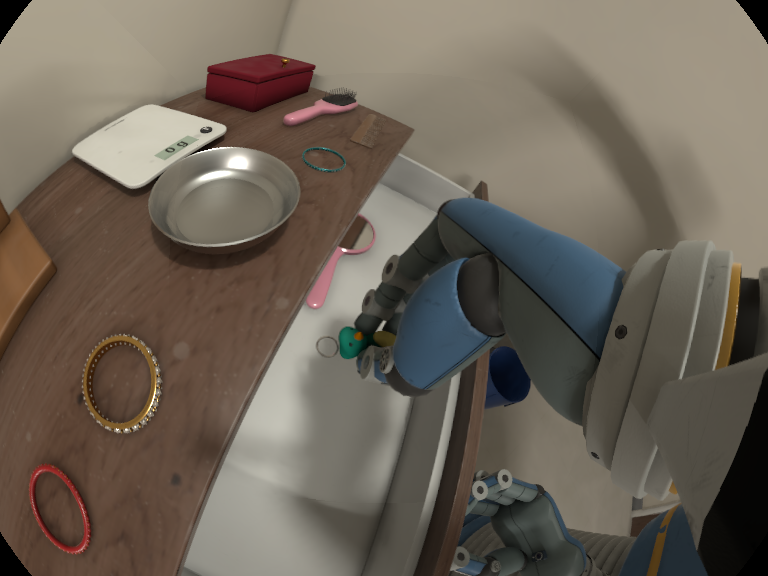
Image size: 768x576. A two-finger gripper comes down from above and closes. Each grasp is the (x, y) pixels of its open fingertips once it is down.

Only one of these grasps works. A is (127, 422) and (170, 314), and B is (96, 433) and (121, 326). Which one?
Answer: B

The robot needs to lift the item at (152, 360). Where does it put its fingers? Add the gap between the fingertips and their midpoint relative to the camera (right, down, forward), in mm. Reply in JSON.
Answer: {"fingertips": [[105, 439], [145, 331]], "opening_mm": 90, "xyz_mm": [-185, 68, 122]}

